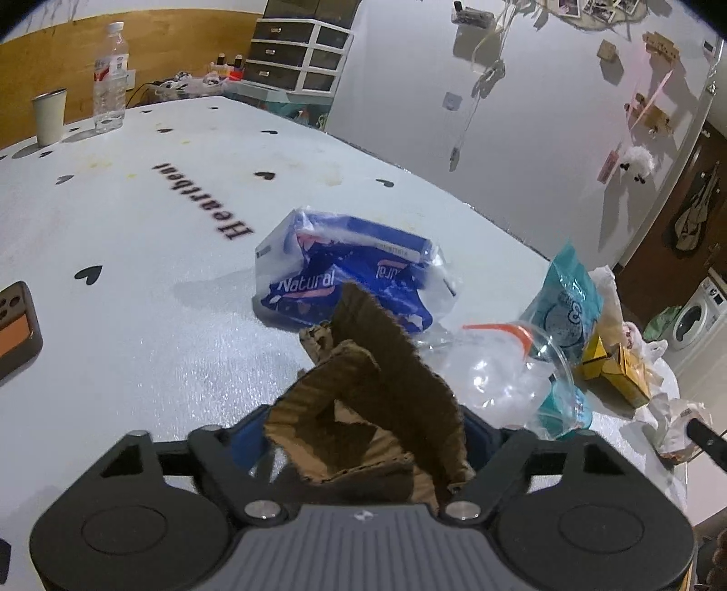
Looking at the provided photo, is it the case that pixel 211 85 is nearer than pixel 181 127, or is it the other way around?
pixel 181 127

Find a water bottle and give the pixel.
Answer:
(109, 77)

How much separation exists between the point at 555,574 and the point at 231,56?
166.2cm

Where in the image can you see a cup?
[49,116]

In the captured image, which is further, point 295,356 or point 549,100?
point 549,100

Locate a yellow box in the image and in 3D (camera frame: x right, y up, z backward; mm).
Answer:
(613, 363), at (225, -29, -243)

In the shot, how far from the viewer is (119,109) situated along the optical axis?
1.355 feet

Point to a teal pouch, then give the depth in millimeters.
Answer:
(563,305), 218 millimeters

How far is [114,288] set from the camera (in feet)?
0.643

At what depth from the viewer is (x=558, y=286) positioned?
218mm

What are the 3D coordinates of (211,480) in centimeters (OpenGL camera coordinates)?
(-3.7, -3.6, -7.2)

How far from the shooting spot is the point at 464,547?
0.049 m

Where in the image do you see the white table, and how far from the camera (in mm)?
[136,227], 248 mm

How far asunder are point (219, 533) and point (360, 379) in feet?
0.308

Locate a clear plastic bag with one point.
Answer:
(500, 368)

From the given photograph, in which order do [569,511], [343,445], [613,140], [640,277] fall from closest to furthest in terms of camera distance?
1. [569,511]
2. [343,445]
3. [613,140]
4. [640,277]

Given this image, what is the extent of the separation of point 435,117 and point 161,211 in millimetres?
949

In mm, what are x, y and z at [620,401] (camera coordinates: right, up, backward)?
(255, -69, -259)

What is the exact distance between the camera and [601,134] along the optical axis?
0.620 metres

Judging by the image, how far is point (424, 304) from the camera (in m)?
0.245

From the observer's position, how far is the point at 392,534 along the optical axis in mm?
54

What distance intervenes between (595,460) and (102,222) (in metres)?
0.382

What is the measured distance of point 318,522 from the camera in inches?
2.24
